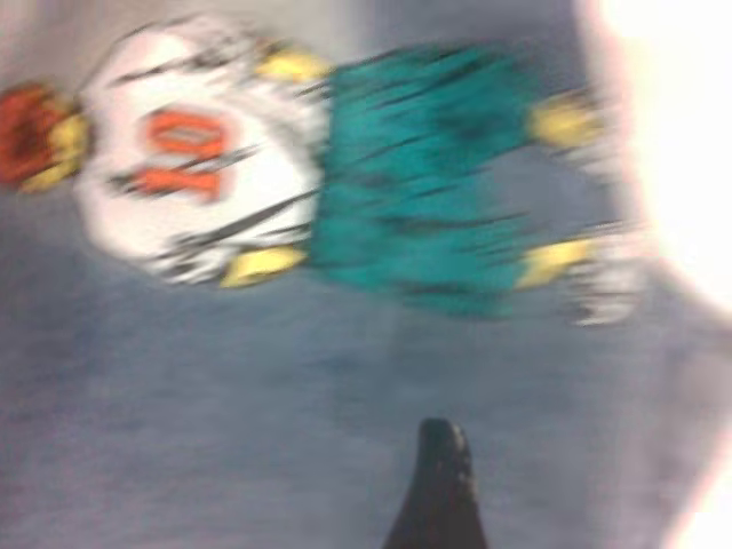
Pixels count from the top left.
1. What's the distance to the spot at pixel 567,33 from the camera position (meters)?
About 0.22 m
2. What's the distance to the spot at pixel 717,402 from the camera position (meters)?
About 0.24 m
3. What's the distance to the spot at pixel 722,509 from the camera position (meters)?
About 0.25 m
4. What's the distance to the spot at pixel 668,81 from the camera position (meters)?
About 0.22 m
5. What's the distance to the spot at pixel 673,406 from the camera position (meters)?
About 0.24 m
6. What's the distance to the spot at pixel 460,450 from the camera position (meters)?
About 0.11 m
